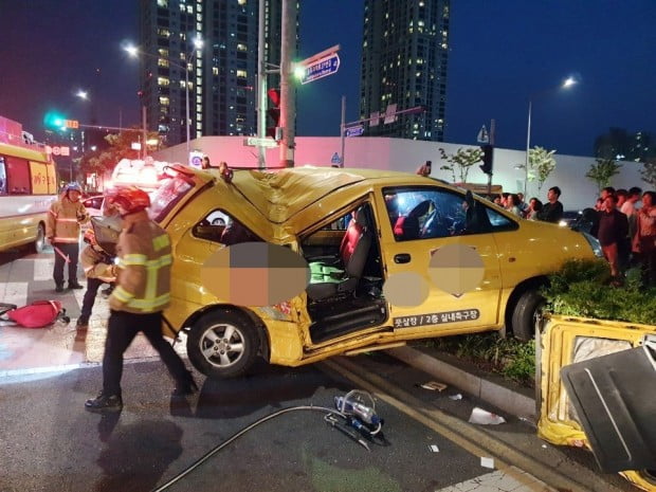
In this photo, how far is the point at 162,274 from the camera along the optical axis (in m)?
4.06

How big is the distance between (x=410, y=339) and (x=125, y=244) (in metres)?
2.58

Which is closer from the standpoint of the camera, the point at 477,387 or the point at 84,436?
the point at 84,436

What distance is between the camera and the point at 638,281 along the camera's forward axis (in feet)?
14.5

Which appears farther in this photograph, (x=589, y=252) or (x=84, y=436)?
(x=589, y=252)

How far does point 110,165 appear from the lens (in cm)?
5384

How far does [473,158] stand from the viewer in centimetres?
3853

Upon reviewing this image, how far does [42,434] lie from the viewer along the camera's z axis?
3.68m

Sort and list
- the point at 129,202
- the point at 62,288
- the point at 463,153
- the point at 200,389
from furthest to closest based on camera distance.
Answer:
the point at 463,153 > the point at 62,288 > the point at 200,389 > the point at 129,202

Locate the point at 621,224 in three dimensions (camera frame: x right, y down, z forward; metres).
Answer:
(4.26, -0.31, 7.50)

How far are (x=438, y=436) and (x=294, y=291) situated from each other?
1.67 m

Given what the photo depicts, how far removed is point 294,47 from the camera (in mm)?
9734

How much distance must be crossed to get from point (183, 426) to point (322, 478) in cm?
123

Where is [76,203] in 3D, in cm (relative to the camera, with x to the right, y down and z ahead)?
(-390, -66, 803)

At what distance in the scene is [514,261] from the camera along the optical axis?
16.5 ft

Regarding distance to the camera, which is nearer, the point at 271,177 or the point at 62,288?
the point at 271,177

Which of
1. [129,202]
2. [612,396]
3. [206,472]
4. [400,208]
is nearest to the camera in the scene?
[612,396]

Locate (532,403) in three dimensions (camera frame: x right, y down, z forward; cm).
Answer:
(158, 122, 399)

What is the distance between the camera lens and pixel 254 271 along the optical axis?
4.52m

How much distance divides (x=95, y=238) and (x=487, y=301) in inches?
159

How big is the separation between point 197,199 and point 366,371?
231 cm

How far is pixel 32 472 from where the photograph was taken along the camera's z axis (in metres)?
3.19

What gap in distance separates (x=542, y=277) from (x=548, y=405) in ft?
6.41
